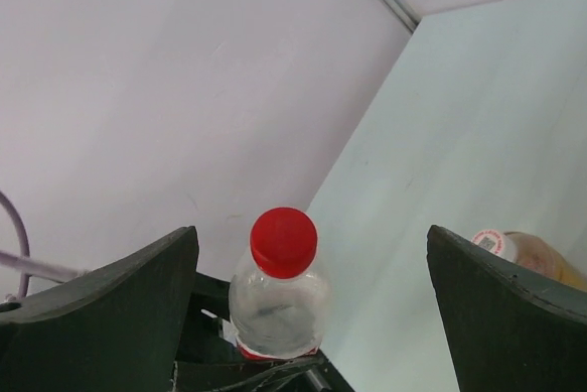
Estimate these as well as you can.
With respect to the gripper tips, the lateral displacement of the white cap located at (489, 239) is 13.6 cm to the right.
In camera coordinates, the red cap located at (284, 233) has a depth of 17.7 cm.
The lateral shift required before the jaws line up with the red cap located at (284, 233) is 1.2 cm to the left.
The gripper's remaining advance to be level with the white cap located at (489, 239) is 8.0 cm.
